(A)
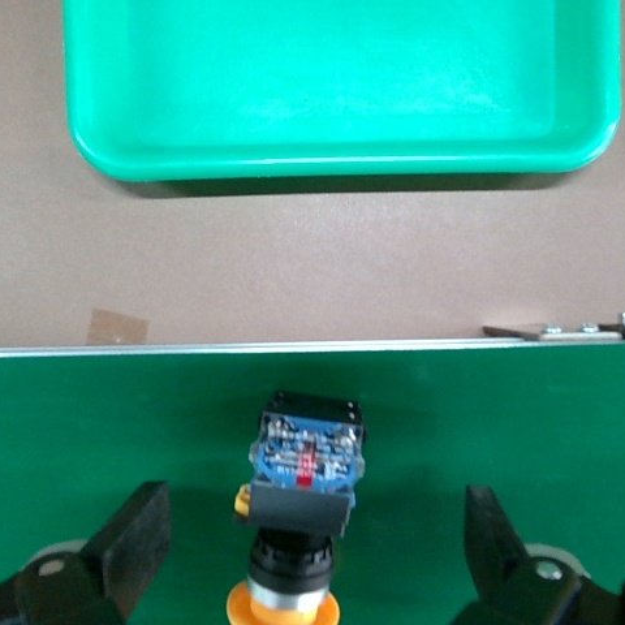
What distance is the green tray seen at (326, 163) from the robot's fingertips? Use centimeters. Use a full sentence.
Right now, the green tray seen at (326, 163) is 14.4 cm from the gripper tips.

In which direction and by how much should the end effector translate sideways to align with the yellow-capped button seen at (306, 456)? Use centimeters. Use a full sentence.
With respect to the gripper tips, the lateral displacement of the yellow-capped button seen at (306, 456) is 0.4 cm to the left.

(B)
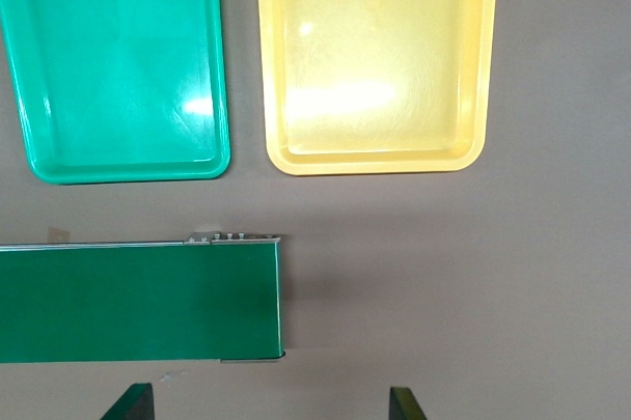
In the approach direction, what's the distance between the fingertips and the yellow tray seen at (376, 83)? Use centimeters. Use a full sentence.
Ignoring sideways offset, the yellow tray seen at (376, 83) is ahead of the fingertips along the approach axis by 35.7 cm.

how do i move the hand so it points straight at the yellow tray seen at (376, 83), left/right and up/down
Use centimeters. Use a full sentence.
The alignment correction needed for the yellow tray seen at (376, 83) in the end effector's frame is 10.7 cm to the right and 22.6 cm up.

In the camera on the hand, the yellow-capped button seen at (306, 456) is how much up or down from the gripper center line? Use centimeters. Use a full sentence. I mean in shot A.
On the wrist cam picture, the yellow-capped button seen at (306, 456) is away from where the fingers aim, vertically, by 2.0 cm up.

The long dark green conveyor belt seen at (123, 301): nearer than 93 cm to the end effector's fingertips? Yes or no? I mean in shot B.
Yes.

